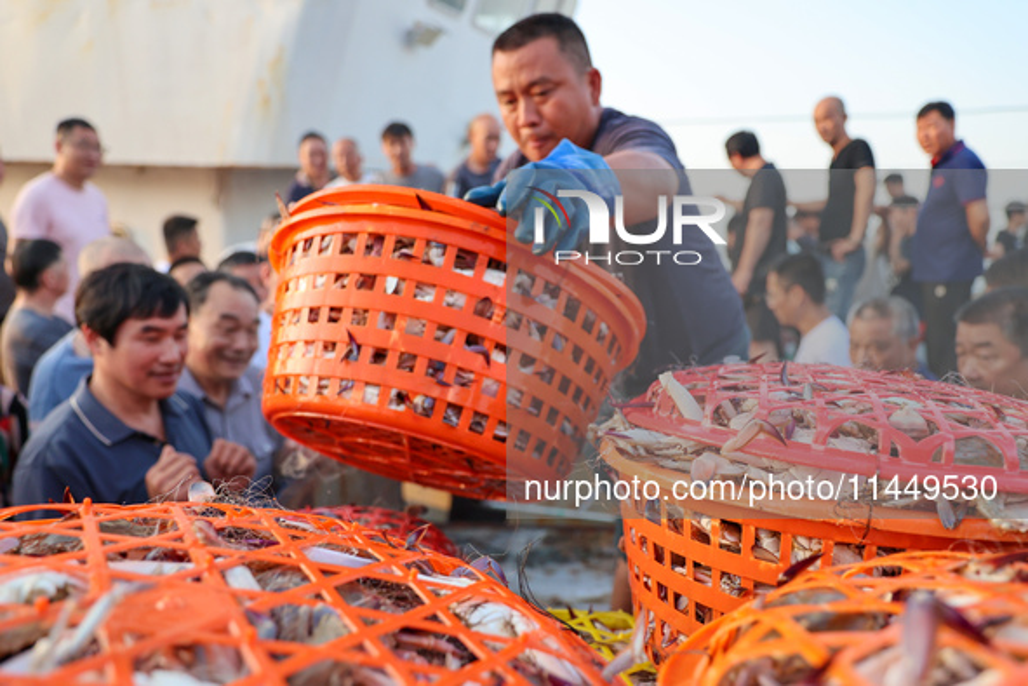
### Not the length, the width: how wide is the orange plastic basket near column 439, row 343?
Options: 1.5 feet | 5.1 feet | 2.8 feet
1.5 feet

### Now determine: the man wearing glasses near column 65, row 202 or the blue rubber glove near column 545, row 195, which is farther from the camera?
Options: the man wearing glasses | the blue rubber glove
the man wearing glasses

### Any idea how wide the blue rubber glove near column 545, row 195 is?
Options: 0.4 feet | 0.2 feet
0.4 feet

